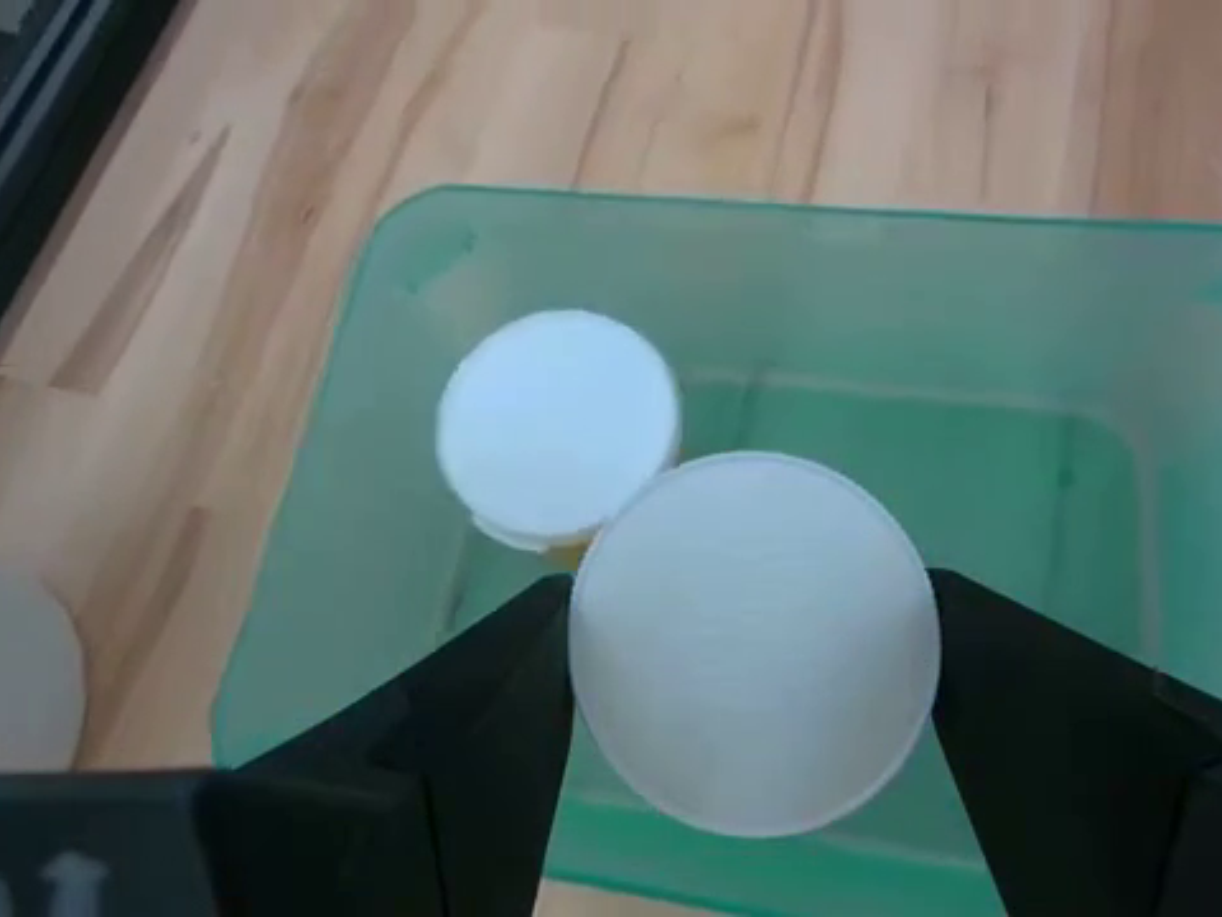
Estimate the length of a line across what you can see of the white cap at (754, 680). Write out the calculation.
True size ≈ 4.3 cm
Opposite edges: (754, 454), (754, 834)
Size in pixels = 834 - 454 = 380 px
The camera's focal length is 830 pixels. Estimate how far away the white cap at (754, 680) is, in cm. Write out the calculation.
Distance = focal length · true size / size in pixels = 830 · 4.3 / 380 = 9.4 cm
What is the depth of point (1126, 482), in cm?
19.9
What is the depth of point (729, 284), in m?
0.19
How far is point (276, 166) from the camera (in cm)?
27.2
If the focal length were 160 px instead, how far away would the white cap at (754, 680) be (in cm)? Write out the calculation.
Distance = focal length · true size / size in pixels = 160 · 4.3 / 380 = 1.8 cm
